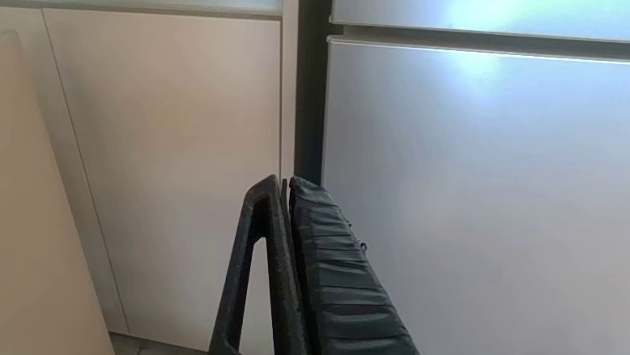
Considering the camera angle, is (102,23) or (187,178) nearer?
(102,23)

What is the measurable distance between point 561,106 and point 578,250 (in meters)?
0.177

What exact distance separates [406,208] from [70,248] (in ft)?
1.613

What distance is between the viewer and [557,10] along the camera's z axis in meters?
0.455

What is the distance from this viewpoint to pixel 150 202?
766mm

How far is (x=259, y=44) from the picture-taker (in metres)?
0.597

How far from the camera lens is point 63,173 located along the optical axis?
0.762 meters

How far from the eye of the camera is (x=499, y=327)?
0.675m

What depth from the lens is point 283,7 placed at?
0.570 metres

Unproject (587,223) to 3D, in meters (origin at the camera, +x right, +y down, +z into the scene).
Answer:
(0.274, 0.048, 0.565)

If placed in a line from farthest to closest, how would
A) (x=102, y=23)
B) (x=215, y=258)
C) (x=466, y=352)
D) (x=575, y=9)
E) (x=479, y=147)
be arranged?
(x=215, y=258) > (x=466, y=352) > (x=102, y=23) > (x=479, y=147) > (x=575, y=9)

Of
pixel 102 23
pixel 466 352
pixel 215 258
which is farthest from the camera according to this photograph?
pixel 215 258

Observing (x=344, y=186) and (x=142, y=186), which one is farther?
(x=142, y=186)

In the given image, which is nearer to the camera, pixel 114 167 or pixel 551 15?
pixel 551 15

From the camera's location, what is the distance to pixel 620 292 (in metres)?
0.609

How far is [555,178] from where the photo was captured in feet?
1.778

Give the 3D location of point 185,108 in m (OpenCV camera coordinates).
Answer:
(-0.169, -0.089, 0.660)

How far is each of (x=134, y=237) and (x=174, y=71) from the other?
0.320 m

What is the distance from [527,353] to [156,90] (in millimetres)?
585

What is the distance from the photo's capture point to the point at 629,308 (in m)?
0.620

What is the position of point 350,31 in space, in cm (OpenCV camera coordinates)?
(3.0, -13.5, 50.2)

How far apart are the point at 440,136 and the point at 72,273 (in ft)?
1.867

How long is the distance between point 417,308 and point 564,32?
14.56 inches
